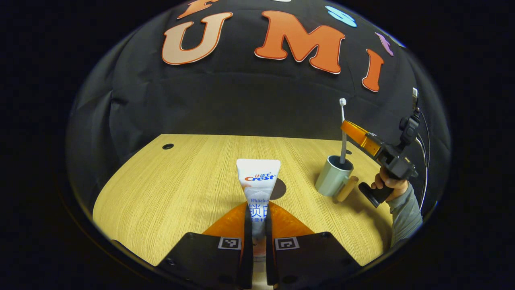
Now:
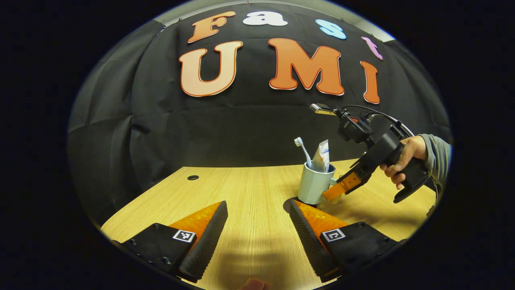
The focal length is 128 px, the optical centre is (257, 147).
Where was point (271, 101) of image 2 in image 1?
[255, 70]
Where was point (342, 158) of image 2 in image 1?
[324, 136]
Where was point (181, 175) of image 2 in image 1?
[157, 143]
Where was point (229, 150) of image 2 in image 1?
[205, 118]
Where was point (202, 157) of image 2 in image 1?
[178, 125]
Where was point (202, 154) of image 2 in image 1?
[178, 122]
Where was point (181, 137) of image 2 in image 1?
[159, 106]
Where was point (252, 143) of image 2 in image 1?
[230, 112]
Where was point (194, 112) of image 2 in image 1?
[173, 80]
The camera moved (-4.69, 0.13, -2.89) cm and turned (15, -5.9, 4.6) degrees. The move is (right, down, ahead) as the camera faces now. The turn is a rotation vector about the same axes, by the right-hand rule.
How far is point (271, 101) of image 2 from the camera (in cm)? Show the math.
In image 1: (255, 70)
Lens distortion: too large to triangulate
Estimated depth: about 51.1 cm
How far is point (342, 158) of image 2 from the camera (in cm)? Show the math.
In image 1: (324, 136)
Lens distortion: too large to triangulate
Estimated depth: about 62.9 cm
